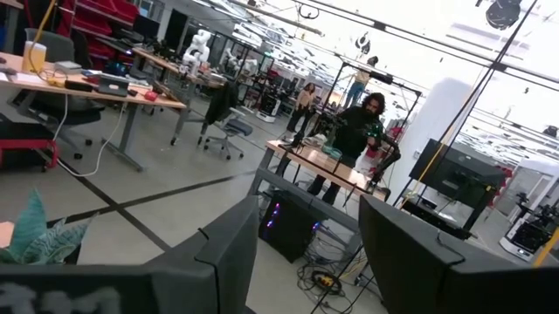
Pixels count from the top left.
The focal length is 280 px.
depth check: the spot at [116, 22] vs the spot at [458, 98], which is farther
Answer:
spot at [116, 22]
Tell me how far into the scene the spot at [190, 137] sits, measured from the camera. Report lengths in metres. Leave out the unit.
Answer:
4.49
How much distance separates the camera from the spot at [13, 249]? Report lengths in metres. Leave out the unit.
Answer:
0.50
Give me the range from the camera to the spot at [14, 85]. Report lengths in metres. Leave out the unit.
Answer:
1.68
